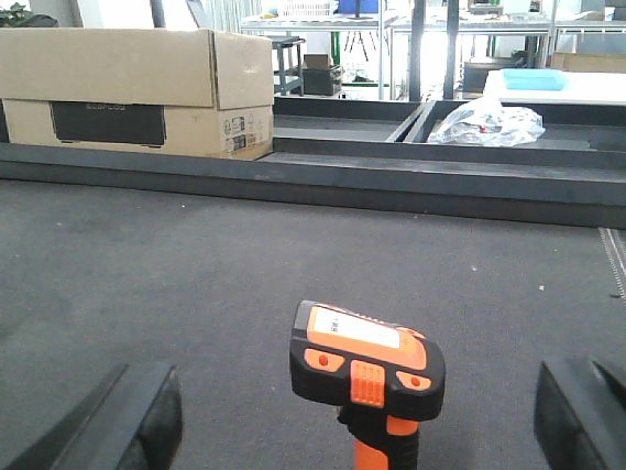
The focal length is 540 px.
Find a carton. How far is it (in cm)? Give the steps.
Position in the image: (132, 78)
Edges: (135, 150), (138, 28)
Span in the image = sqrt((138 - 135)**2 + (150 - 28)**2) = 122 px
Actual span ~ 22.8 cm
Distance from the camera = focal length * actual span / span in the image = 540 * 22.8 / 122 = 100.9 cm
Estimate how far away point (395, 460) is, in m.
0.378
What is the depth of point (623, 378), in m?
0.100
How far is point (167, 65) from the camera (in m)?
0.992
